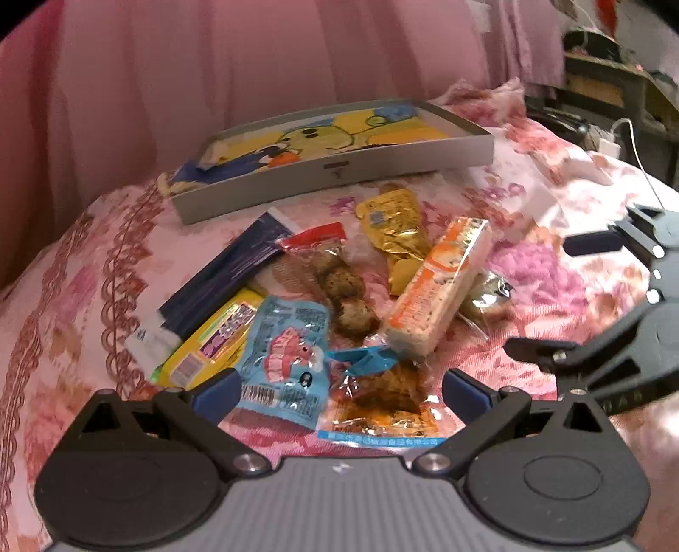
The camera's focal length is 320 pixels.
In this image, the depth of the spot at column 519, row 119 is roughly 18.5 inches.
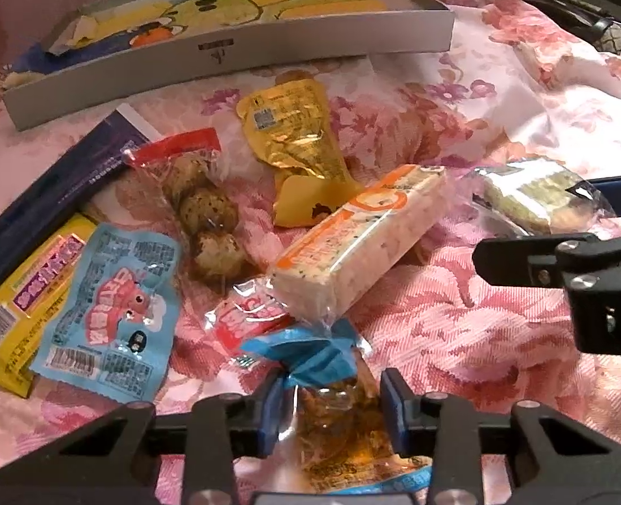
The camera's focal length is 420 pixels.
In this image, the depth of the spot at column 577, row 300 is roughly 3.3 inches.
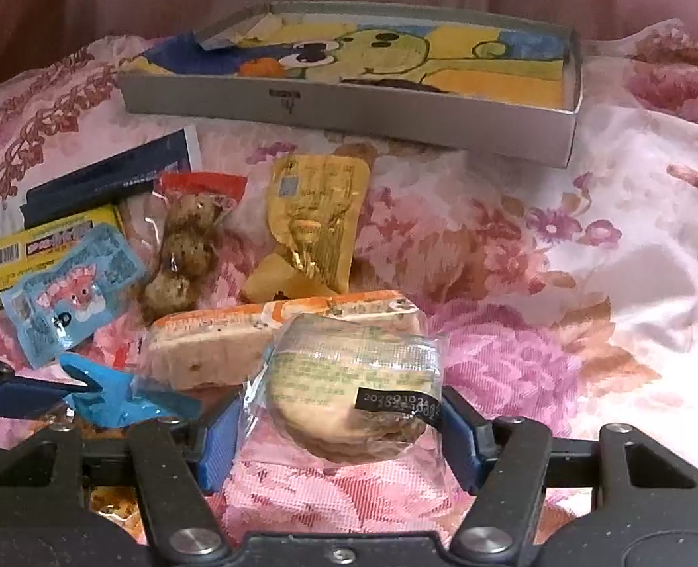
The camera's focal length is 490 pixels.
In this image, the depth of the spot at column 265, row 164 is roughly 12.0 inches.
